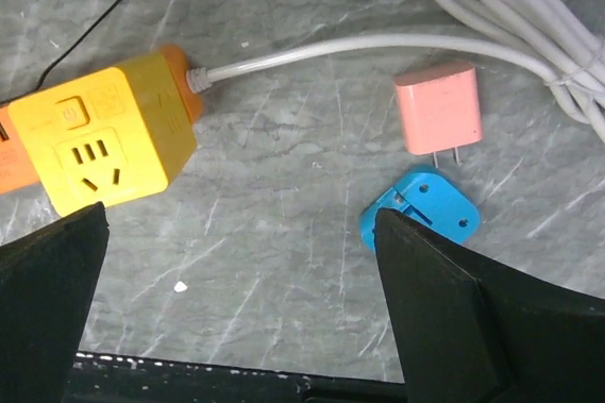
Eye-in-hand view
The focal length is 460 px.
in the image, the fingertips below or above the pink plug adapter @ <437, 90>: below
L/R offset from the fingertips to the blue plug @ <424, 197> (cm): right: 10.8
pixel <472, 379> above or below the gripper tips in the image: below
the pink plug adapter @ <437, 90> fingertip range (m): 0.153
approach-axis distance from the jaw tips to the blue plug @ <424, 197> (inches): 3.3
